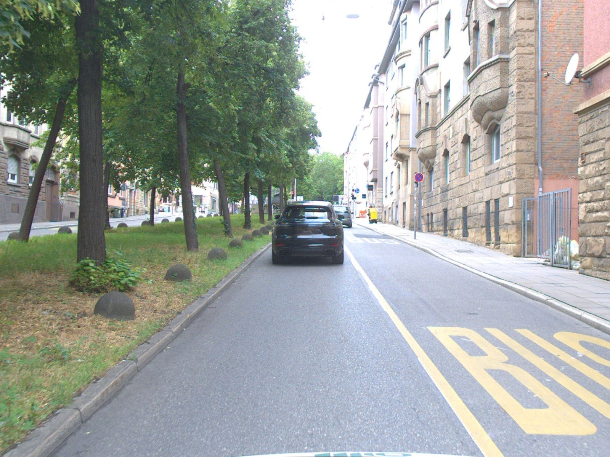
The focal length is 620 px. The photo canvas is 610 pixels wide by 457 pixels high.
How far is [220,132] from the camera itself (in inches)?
851

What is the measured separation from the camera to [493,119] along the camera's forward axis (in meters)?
22.3

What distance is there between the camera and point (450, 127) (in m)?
29.3

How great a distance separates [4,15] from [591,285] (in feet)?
37.6

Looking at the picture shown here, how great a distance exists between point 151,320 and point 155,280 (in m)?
2.93

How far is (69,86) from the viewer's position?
16.9 metres

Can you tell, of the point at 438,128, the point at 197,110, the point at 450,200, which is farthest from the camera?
the point at 438,128

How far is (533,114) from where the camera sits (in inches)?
770

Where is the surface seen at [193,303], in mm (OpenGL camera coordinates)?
(-1666, -1068, -9322)

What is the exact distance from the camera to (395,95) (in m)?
44.8

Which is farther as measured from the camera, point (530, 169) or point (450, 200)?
point (450, 200)

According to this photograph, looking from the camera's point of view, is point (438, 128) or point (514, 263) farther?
point (438, 128)

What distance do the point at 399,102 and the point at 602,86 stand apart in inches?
1167

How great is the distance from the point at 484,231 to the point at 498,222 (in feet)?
5.85

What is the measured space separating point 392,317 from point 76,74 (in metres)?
6.77

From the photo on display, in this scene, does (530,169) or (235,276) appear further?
(530,169)

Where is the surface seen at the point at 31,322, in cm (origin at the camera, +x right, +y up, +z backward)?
(-315, -103, -723)

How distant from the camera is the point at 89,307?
8.27 m

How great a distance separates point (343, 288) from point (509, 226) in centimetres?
1041

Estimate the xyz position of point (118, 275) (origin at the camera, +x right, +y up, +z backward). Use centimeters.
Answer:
(-279, -68, -939)

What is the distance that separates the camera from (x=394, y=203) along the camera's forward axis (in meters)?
49.8

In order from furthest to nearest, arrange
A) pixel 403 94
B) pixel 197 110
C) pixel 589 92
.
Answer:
1. pixel 403 94
2. pixel 197 110
3. pixel 589 92

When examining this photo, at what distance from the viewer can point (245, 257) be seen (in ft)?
54.6
